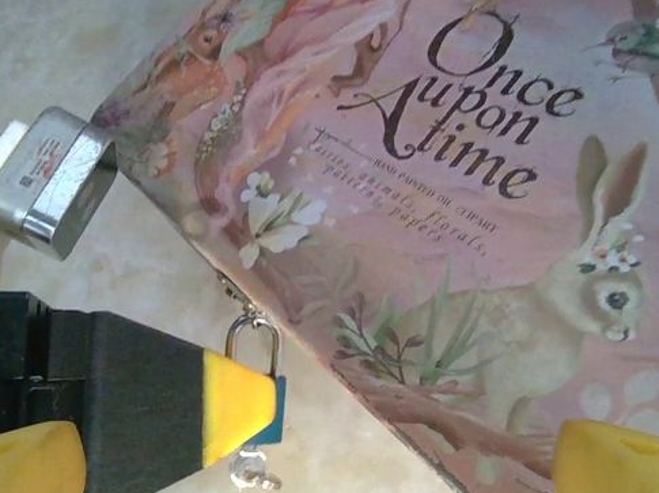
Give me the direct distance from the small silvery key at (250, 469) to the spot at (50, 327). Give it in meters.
Best guess: 0.122 meters.

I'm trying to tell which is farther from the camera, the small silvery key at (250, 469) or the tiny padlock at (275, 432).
Farther: the small silvery key

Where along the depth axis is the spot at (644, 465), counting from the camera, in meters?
Maybe 0.074 meters.

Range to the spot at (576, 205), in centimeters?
Maybe 13.9 centimeters.

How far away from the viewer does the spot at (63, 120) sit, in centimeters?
Roughly 16.9 centimeters from the viewpoint.

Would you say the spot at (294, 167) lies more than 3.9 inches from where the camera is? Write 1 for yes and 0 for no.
1

